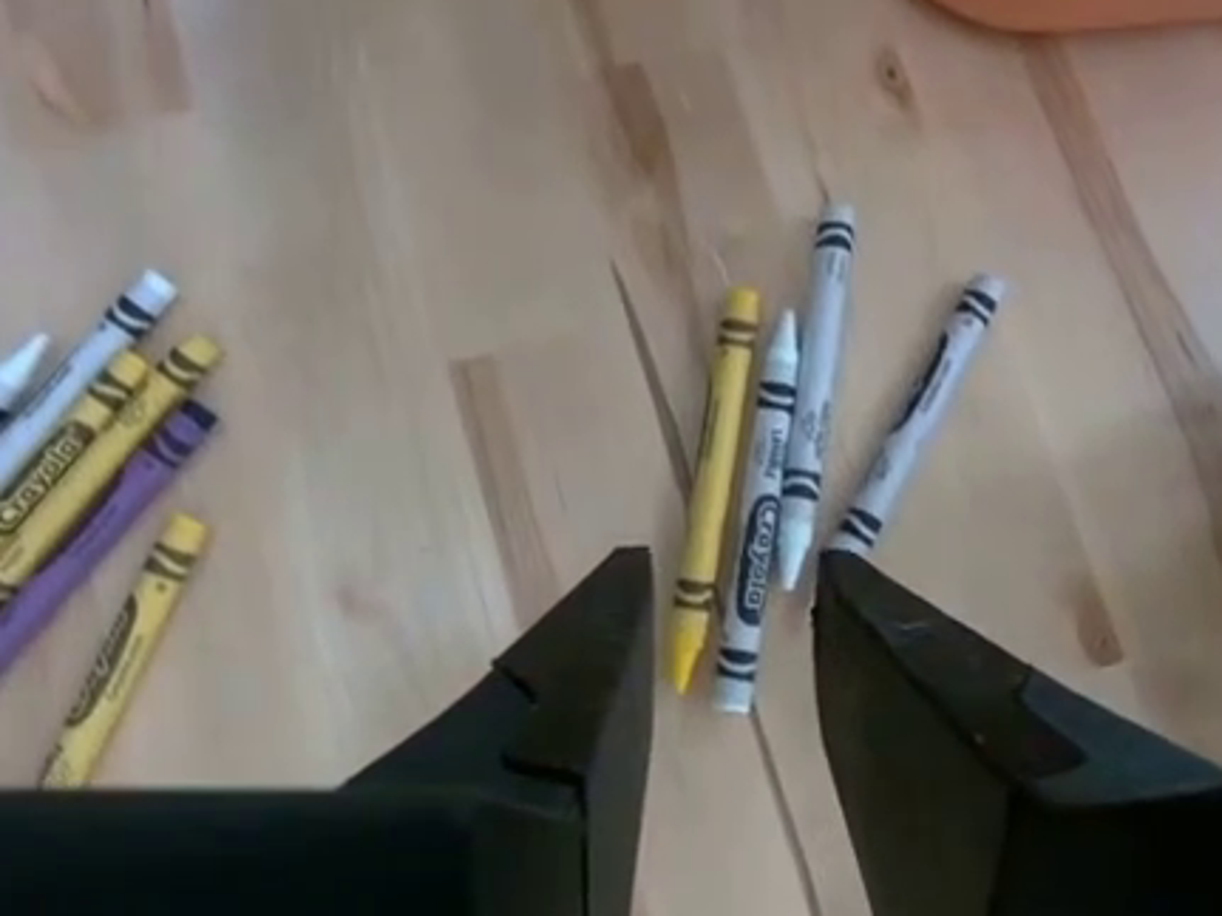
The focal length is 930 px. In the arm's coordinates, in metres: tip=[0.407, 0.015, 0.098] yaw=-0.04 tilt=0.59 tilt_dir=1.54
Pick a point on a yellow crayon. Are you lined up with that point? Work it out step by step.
Yellow crayon: pixel (698, 579)
Spot straight below the gripper: (715, 630)
Error right in the picture ~ -0.003 m
Error up in the picture ~ 0.011 m
Picture right, in the arm's axes = (cos(yaw), sin(yaw)) = (cos(-0.04), sin(-0.04)) = (0.999, -0.040)
Picture up, in the arm's axes = (-sin(yaw), cos(yaw)) = (0.040, 0.999)
Move = error right * picture right + error up * picture up = -0.003 * (0.999, -0.040) + 0.011 * (0.040, 0.999) = (-0.003, 0.011) m
Target = tip + move = (0.407, 0.015) + (-0.003, 0.011) = (0.404, 0.026) m
Length of the move = sqrt((-0.003)**2 + 0.011**2) = 0.011 m
Lined up (within 0.02 m)? 0.011 < 0.02, so yes
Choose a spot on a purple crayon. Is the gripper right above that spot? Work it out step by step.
Purple crayon: pixel (174, 440)
Spot straight below the gripper: (715, 630)
Error right in the picture ~ -0.120 m
Error up in the picture ~ 0.040 m
Picture right, in the arm's axes = (cos(yaw), sin(yaw)) = (cos(-0.04), sin(-0.04)) = (0.999, -0.040)
Picture up, in the arm's axes = (-sin(yaw), cos(yaw)) = (0.040, 0.999)
Move = error right * picture right + error up * picture up = -0.120 * (0.999, -0.040) + 0.040 * (0.040, 0.999) = (-0.118, 0.045) m
Target = tip + move = (0.407, 0.015) + (-0.118, 0.045) = (0.289, 0.060) m
Length of the move = sqrt((-0.118)**2 + 0.045**2) = 0.126 m
Lined up (within 0.02 m)? 0.126 >= 0.02, so no
